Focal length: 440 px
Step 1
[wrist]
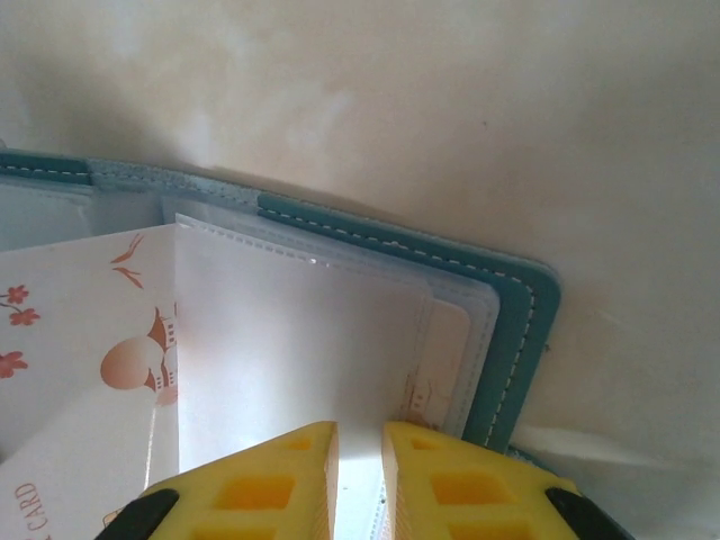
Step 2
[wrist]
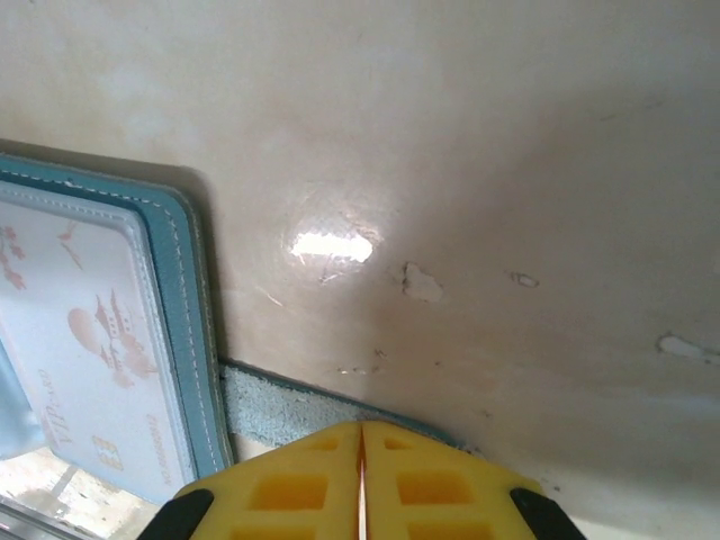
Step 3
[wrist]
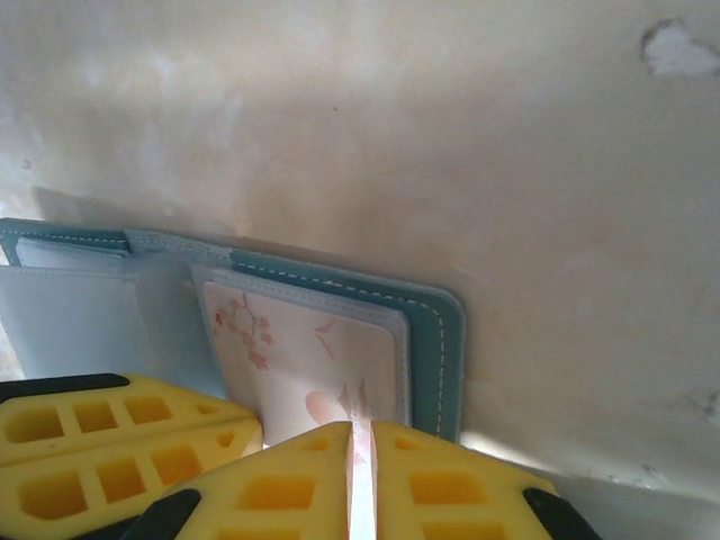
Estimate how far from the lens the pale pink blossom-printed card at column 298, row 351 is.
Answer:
about 4 in
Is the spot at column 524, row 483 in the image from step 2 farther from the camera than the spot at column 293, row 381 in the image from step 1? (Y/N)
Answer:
N
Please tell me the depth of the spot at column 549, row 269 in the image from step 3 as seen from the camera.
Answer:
about 3 in
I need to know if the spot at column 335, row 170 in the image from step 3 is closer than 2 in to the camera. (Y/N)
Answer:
N
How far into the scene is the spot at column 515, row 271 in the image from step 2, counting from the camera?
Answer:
about 3 in
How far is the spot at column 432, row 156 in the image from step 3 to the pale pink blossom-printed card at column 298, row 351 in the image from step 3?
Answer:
about 2 in
